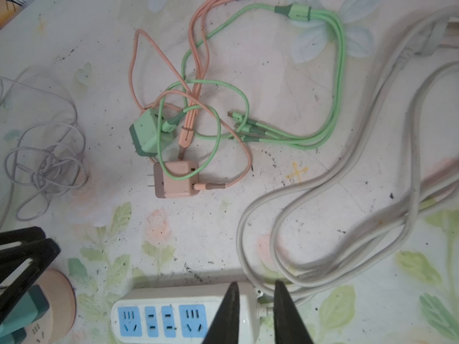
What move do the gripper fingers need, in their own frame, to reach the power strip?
It needs 10.2 centimetres left, 14.7 centimetres down and 7.3 centimetres forward.

